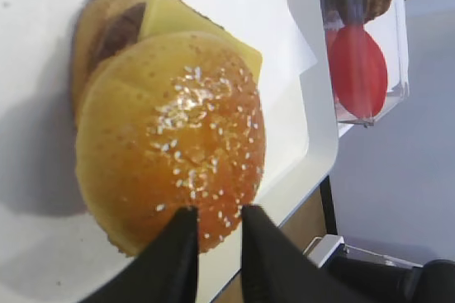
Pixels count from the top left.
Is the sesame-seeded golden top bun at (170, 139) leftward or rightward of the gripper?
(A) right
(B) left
B
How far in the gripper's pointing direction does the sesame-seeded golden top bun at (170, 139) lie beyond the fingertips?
2cm
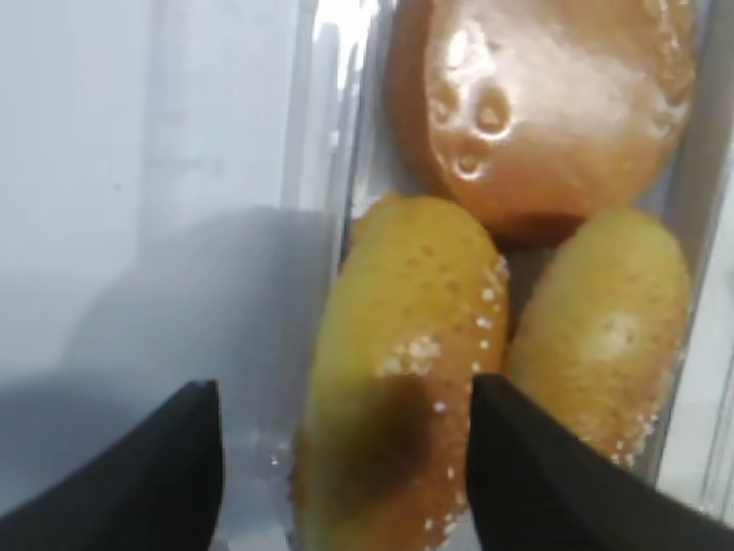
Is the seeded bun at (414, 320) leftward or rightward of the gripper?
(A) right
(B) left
A
